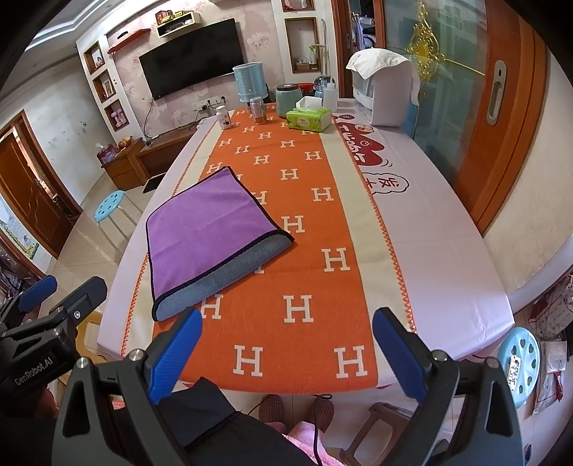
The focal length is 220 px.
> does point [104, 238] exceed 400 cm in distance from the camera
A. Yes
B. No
B
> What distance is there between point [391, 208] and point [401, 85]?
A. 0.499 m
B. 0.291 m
A
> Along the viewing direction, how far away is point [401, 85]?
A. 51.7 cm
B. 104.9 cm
A
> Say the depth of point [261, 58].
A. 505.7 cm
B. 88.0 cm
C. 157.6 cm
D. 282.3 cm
C
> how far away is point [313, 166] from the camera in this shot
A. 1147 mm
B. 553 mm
B
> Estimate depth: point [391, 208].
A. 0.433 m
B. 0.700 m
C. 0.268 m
A
